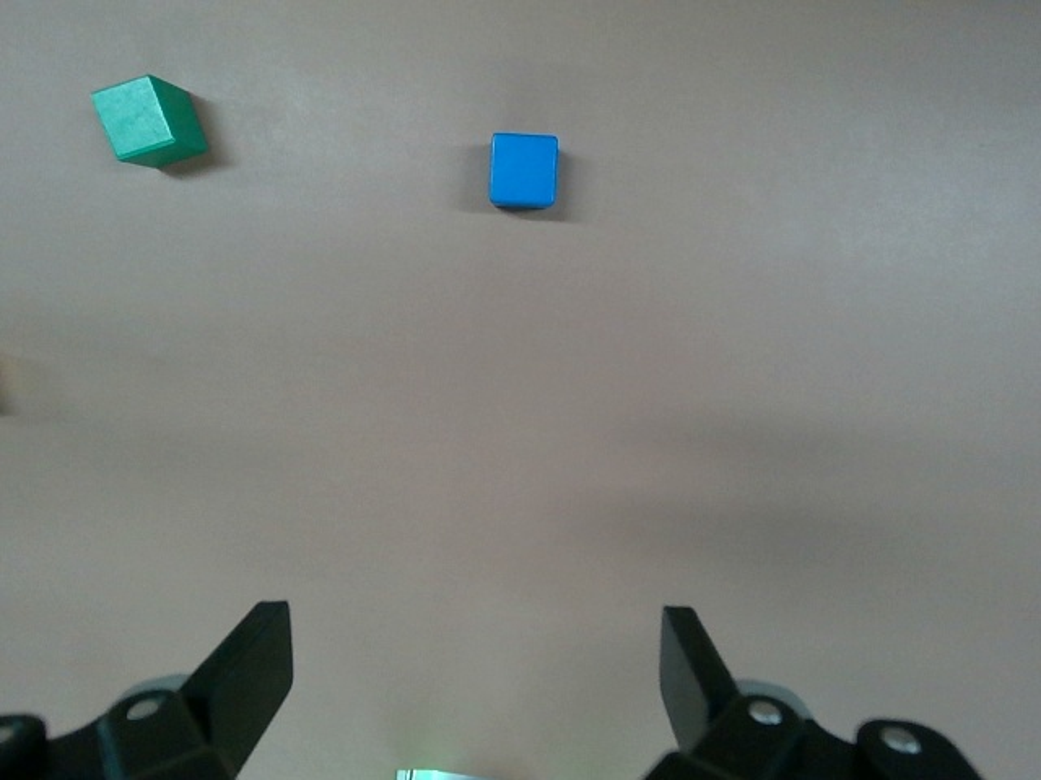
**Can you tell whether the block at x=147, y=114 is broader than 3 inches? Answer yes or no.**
no

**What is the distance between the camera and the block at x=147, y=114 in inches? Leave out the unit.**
18.1

